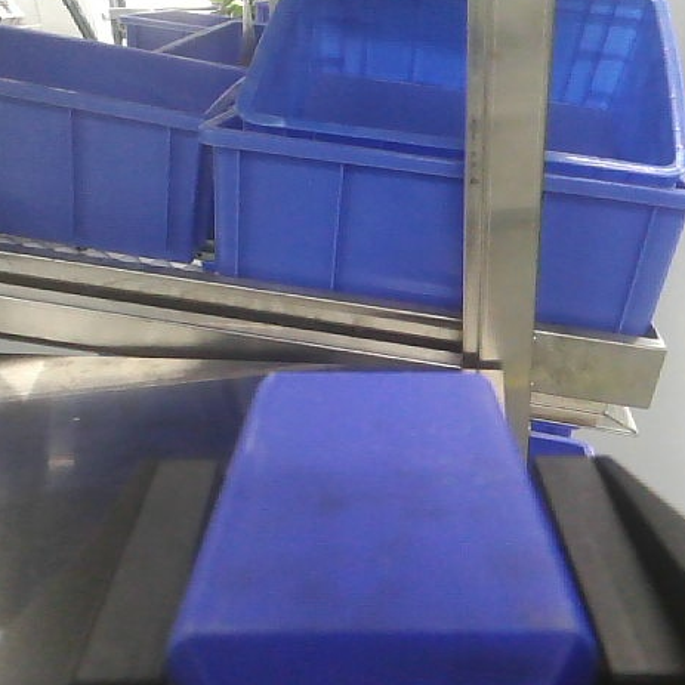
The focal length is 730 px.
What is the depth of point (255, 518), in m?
0.091
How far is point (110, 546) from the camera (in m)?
0.091
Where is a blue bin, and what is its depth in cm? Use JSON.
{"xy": [42, 136], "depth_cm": 73.7}
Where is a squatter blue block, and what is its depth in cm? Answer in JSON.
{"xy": [380, 551], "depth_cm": 8.5}
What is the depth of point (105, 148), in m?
0.743
